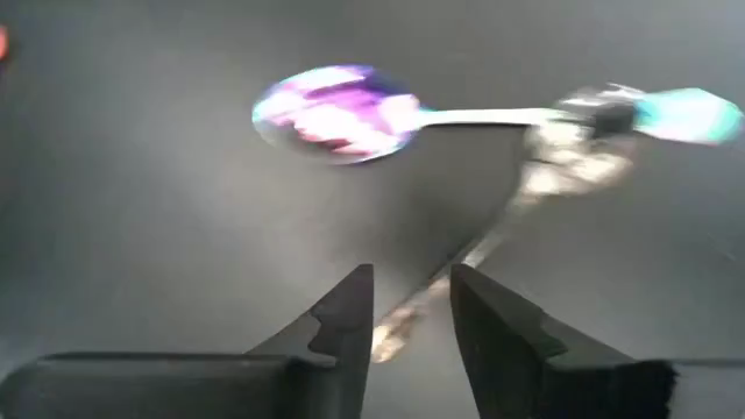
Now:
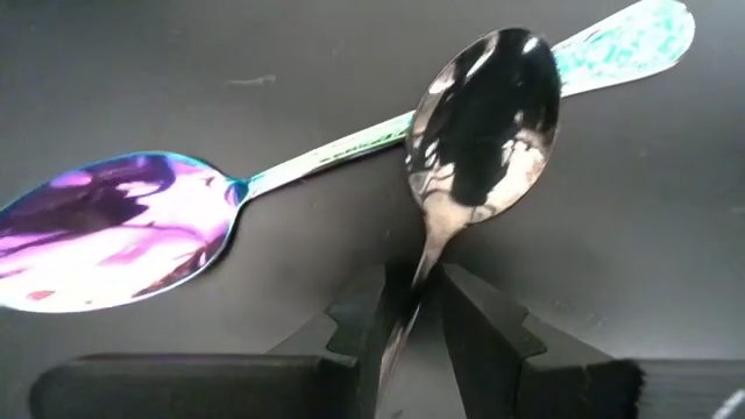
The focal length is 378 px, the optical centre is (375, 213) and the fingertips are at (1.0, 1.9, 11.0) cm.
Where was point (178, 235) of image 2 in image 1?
[380, 128]
